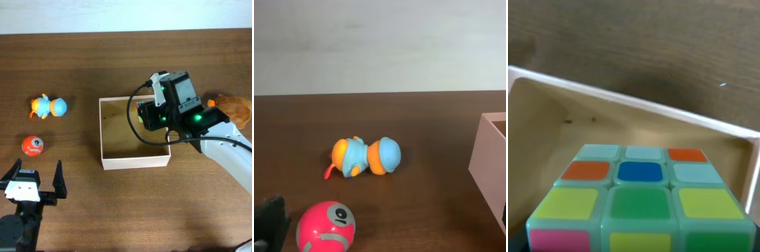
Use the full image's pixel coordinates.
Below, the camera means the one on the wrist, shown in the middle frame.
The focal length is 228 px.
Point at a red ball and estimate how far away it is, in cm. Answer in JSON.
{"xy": [325, 225], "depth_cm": 21.3}
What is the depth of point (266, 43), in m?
0.537
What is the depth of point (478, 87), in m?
0.651
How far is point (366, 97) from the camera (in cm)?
59.6
